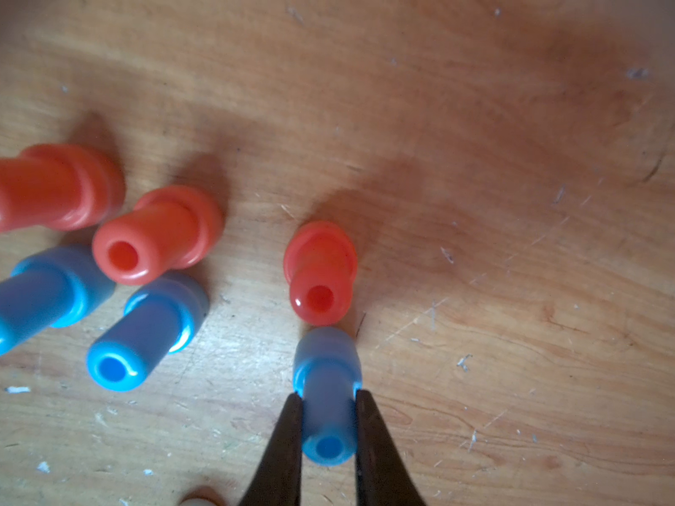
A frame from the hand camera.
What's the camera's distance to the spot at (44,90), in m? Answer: ~0.092 m
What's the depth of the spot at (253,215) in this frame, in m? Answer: ~0.108 m
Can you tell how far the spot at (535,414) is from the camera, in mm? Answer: ~142 mm
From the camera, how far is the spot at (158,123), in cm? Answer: ~9.7 cm
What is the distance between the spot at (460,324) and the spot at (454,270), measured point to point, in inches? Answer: ~0.9 in
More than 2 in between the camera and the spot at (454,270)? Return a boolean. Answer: true
